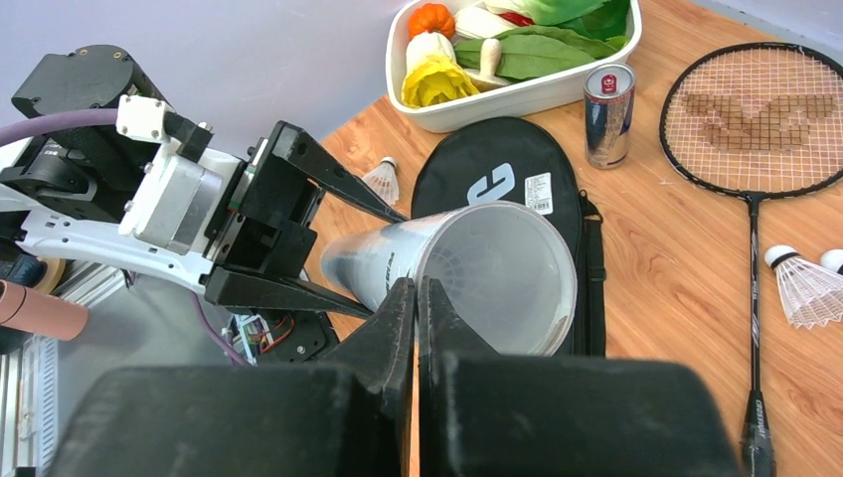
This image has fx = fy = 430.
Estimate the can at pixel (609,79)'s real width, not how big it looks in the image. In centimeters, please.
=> 4.9 cm
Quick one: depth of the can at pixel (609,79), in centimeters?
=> 45.2 cm
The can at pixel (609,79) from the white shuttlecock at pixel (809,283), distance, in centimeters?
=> 26.7 cm
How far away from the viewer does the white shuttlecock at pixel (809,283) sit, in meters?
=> 0.382 m
